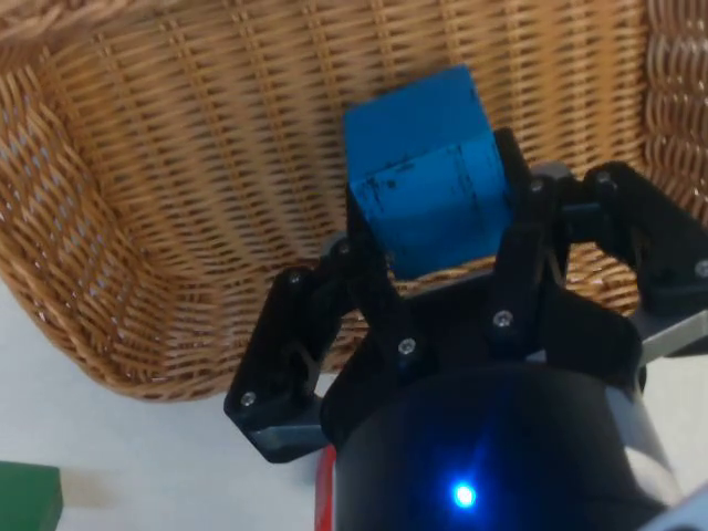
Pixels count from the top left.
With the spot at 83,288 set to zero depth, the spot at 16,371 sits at 9.2 cm.
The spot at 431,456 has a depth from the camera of 11.3 cm.
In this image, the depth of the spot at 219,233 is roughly 32.0 cm.
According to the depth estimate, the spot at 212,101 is 27.9 cm from the camera.
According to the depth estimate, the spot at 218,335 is 33.0 cm from the camera.
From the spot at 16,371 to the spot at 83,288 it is 12.9 cm.
